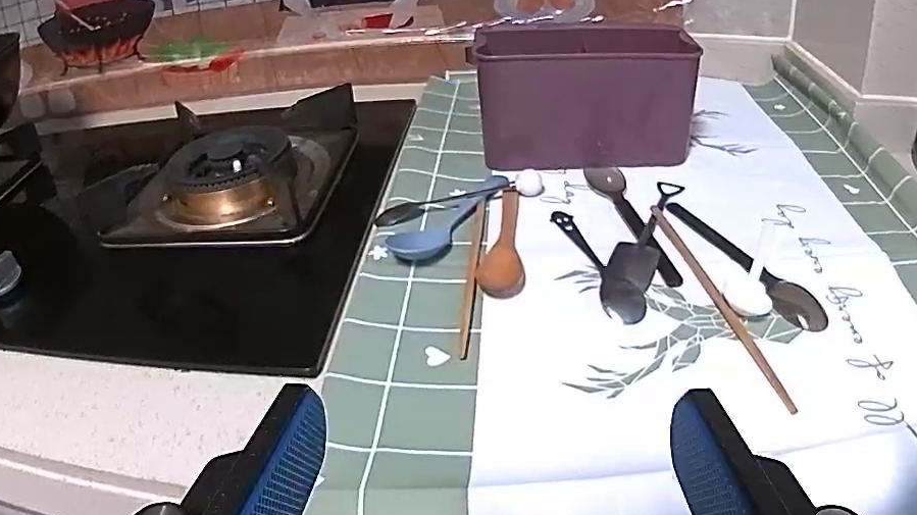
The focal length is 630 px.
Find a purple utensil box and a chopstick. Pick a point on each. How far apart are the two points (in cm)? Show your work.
Purple utensil box: pixel (569, 93), depth ≈ 50.4 cm
Chopstick: pixel (665, 222), depth ≈ 45.2 cm
Offset across the image ≈ 12.4 cm
Depth offset = 50.4 - 45.2 = 5.2 cm
Distance = √(offset across the image² + depth offset²) = √(12.4² + 5.2²) = 13.4 cm
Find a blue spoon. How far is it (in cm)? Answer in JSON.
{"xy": [421, 245], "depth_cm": 42.9}
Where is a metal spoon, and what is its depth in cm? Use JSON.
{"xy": [608, 181], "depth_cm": 51.6}
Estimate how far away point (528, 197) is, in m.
0.506
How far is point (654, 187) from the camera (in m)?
0.511
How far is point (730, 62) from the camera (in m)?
0.723
